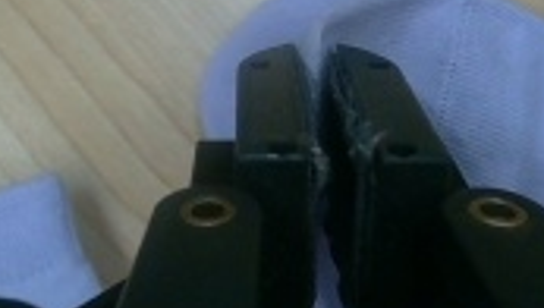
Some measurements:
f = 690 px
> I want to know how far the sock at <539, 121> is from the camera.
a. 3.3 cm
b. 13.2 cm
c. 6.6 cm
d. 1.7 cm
b
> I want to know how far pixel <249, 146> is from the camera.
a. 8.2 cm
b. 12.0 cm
a
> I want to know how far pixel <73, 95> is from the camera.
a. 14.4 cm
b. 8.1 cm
a
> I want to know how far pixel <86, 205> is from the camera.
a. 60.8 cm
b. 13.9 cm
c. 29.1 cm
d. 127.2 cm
b
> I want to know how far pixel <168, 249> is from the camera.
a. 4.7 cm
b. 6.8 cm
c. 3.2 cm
b
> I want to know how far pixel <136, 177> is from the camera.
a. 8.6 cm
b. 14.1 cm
b
